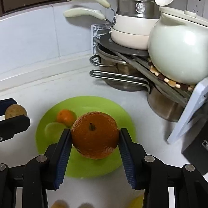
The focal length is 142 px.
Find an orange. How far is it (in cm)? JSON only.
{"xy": [95, 135], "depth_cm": 9.9}
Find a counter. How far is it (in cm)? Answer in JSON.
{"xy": [104, 194], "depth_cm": 20.6}
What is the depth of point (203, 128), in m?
0.20
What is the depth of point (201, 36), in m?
0.16
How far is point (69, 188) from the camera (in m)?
0.22
